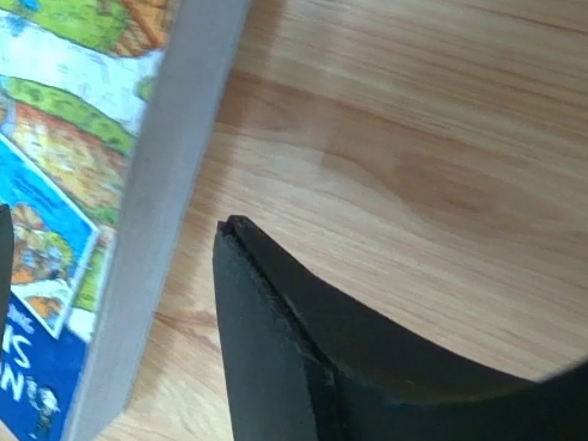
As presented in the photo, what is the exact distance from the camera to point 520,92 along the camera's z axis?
14.7 centimetres

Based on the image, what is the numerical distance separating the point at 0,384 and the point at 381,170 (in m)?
0.11

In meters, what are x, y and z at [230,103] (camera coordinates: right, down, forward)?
(-0.014, -0.026, 0.171)

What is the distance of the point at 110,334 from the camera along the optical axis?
0.18 metres

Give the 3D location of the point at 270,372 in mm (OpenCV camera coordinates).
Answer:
(-3, 18, 98)

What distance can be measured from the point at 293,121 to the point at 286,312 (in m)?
0.08

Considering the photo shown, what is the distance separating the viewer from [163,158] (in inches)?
6.42

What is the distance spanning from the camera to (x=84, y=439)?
0.20m

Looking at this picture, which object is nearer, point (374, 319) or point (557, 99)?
point (374, 319)

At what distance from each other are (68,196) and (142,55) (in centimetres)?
4.0

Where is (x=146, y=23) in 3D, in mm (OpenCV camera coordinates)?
(-27, -36, 138)

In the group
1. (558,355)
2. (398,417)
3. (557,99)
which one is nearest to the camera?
(398,417)

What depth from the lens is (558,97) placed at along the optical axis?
145mm

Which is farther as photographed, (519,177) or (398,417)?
(519,177)

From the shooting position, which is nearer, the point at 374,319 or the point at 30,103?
the point at 374,319

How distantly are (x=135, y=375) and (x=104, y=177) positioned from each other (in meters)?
0.08

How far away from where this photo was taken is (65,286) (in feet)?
0.57

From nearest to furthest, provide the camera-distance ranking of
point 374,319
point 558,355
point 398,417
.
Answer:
1. point 398,417
2. point 374,319
3. point 558,355

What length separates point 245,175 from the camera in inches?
6.95

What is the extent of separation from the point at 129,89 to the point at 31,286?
0.203ft

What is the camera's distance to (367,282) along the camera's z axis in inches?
6.89

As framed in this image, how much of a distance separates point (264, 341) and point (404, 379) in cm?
2.7

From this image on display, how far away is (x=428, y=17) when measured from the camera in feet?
0.48
